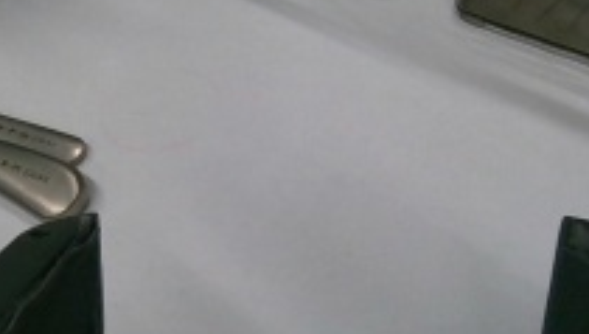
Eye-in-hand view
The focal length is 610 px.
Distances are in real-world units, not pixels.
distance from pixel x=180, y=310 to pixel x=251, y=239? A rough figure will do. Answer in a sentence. Measured point to point, pixel x=180, y=310 and pixel x=251, y=239 are 3 cm apart.
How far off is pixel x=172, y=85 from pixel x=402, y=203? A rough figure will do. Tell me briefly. As the crow flies, pixel x=402, y=203 to pixel x=172, y=85 is 9 cm.
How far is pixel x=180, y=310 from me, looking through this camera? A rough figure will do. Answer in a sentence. The distance from the camera to pixel x=180, y=310 comes out to 15 cm.
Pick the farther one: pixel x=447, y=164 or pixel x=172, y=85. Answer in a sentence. Of pixel x=447, y=164 and pixel x=172, y=85, the camera is farther from pixel x=172, y=85.
